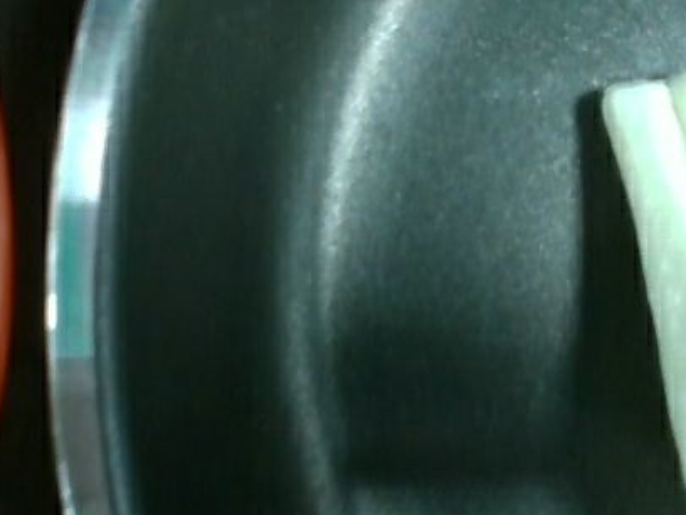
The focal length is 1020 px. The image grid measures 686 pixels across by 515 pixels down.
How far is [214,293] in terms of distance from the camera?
12.5 centimetres

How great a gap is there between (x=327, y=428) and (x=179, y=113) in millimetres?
48

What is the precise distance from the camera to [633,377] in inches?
5.68

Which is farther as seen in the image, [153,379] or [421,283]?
[421,283]

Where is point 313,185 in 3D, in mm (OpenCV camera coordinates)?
(-4, -10, 139)

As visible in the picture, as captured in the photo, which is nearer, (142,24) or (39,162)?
(142,24)

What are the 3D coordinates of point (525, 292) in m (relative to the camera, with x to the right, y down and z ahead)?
(0.025, 0.005, 0.144)

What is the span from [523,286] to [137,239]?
0.190 feet

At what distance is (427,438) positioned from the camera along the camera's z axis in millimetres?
142

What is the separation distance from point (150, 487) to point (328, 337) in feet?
0.124

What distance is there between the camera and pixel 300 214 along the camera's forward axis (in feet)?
0.451

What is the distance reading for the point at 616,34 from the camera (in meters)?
0.145

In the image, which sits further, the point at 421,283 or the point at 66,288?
the point at 421,283

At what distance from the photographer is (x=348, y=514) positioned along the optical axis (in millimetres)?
138

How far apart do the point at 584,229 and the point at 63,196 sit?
7.4 cm

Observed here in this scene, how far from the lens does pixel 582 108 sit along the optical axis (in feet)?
0.475

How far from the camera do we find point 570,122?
0.145 m

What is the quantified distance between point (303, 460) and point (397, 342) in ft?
0.069

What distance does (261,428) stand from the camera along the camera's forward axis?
5.18 inches

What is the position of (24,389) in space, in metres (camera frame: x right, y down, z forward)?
(-0.045, 0.018, 0.140)

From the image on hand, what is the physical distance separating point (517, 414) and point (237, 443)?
41 millimetres
